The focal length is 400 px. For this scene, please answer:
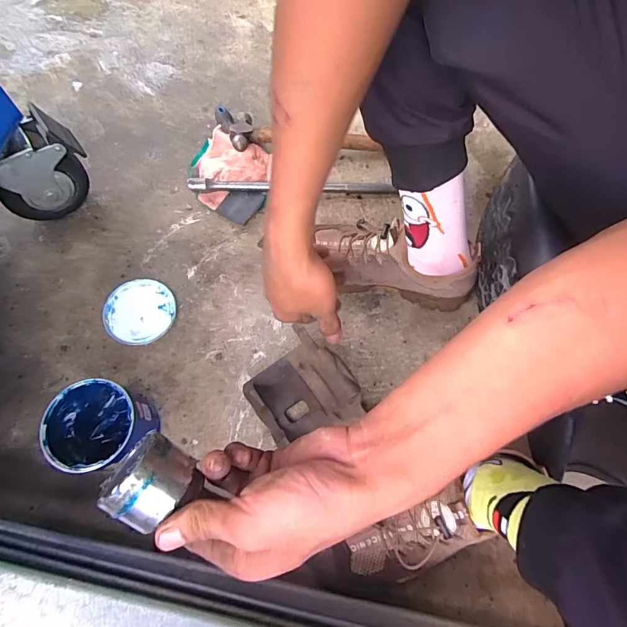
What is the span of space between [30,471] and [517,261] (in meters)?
0.669

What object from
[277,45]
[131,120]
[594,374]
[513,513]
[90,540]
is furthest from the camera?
[131,120]

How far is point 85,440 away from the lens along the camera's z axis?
19.29 inches

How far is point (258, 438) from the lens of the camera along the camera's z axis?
1.760 feet

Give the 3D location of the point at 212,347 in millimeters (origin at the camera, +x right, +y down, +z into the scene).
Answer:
(-147, 50, 584)

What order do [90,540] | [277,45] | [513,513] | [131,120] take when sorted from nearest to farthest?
[277,45], [513,513], [90,540], [131,120]

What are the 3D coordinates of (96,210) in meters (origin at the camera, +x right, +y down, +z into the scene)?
(-0.358, -0.170, 0.663)

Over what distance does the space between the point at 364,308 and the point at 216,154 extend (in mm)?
379

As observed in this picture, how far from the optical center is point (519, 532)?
13.10 inches

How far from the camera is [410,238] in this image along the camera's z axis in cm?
51.9

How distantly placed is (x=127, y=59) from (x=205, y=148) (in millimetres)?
286

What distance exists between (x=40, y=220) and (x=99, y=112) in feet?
0.808

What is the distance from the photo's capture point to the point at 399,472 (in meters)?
0.231

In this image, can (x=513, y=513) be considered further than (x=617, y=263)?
Yes

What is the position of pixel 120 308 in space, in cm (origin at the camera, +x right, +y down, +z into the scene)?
(-28.6, -0.7, 59.6)

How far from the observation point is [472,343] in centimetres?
25.3

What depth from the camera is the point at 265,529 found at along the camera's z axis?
0.219 m

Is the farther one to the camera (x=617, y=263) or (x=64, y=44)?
(x=64, y=44)

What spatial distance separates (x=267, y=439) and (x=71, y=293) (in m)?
0.371

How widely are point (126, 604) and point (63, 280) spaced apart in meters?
0.469

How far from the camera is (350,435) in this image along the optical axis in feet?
0.834

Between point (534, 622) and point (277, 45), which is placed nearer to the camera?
point (277, 45)

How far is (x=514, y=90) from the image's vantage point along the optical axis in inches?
11.99
